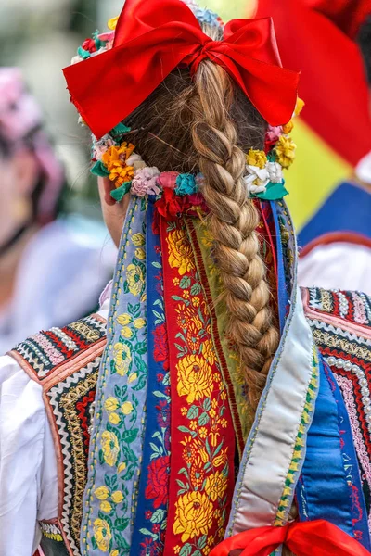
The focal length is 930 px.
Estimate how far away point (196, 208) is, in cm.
91.7
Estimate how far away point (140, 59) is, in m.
0.89
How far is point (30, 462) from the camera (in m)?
0.86
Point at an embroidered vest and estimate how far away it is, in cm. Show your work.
Location: (67, 416)
Edge pixels: (65, 555), (69, 325)
Size in pixels = √((69 − 65)² + (555 − 325)²) = 230 px
True size ≈ 22.0 cm
Depth = focal length × true size ÷ size in pixels = 930 × 22.0 ÷ 230 = 89.0 cm
